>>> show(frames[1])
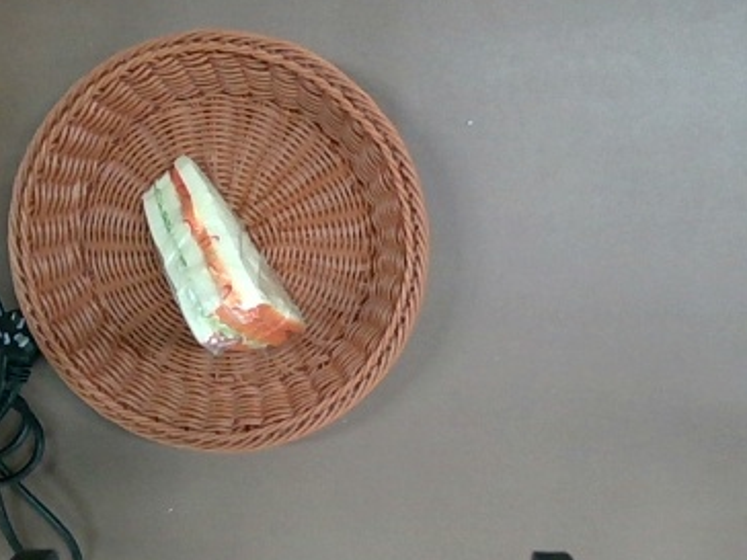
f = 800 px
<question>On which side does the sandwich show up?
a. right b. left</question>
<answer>b.</answer>
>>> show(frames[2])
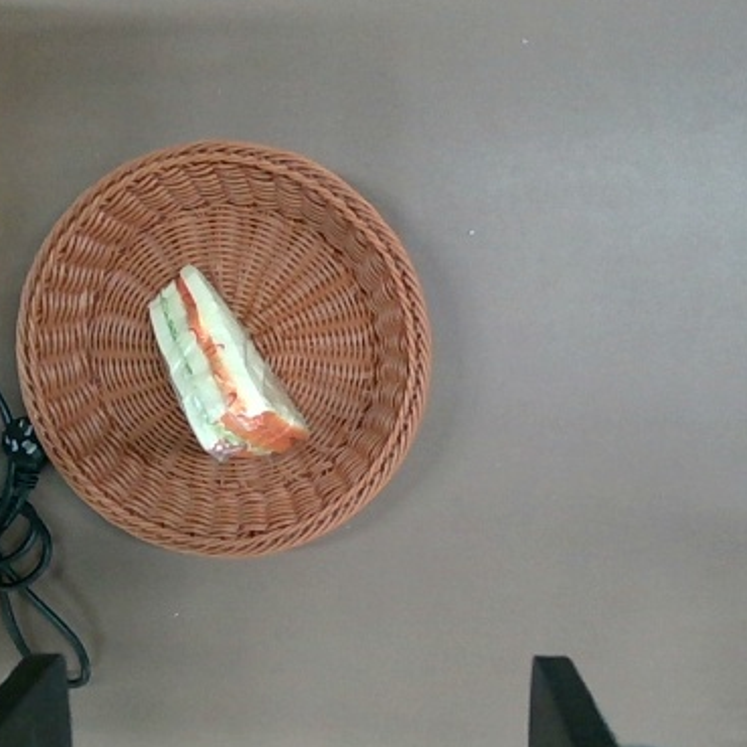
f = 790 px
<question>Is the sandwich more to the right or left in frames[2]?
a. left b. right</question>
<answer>a.</answer>
